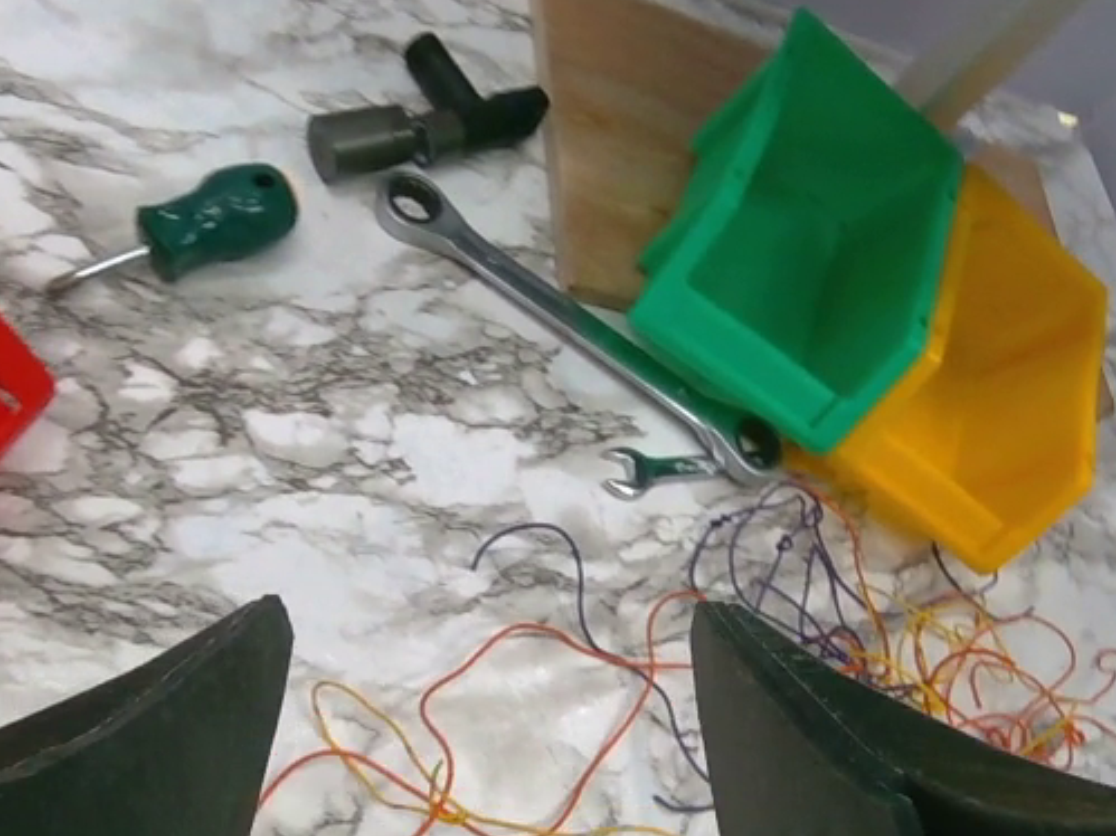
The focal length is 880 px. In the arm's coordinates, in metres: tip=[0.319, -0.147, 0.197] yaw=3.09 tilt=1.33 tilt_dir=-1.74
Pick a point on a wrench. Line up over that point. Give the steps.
Wrench: at (417, 213)
Where the gripper would land: (278, 769)
Error right in the image: about 0.031 m
Error up in the image: about 0.251 m
Image right, in the arm's axes = (cos(yaw), sin(yaw)) = (cos(3.09), sin(3.09)) = (-0.999, 0.052)
Image up, in the arm's axes = (-sin(yaw), cos(yaw)) = (-0.052, -0.999)
Move = error right * image right + error up * image up = 0.031 * (-0.999, 0.052) + 0.251 * (-0.052, -0.999) = (-0.044, -0.249) m
Target = tip + move = (0.319, -0.147) + (-0.044, -0.249) = (0.275, -0.396) m
Length of the move = sqrt((-0.044)^2 + (-0.249)^2) = 0.253 m
Lined up to begin with (within 0.02 m)? 0.253 >= 0.02, so no
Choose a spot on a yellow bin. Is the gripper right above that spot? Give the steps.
Yellow bin: at (971, 454)
Where the gripper would land: (278, 769)
Error right in the image: about 0.363 m
Error up in the image: about 0.196 m
Image right, in the arm's axes = (cos(yaw), sin(yaw)) = (cos(3.09), sin(3.09)) = (-0.999, 0.052)
Image up, in the arm's axes = (-sin(yaw), cos(yaw)) = (-0.052, -0.999)
Move = error right * image right + error up * image up = 0.363 * (-0.999, 0.052) + 0.196 * (-0.052, -0.999) = (-0.373, -0.177) m
Target = tip + move = (0.319, -0.147) + (-0.373, -0.177) = (-0.054, -0.324) m
Length of the move = sqrt((-0.373)^2 + (-0.177)^2) = 0.413 m
Lined up (within 0.02 m)? 0.413 >= 0.02, so no
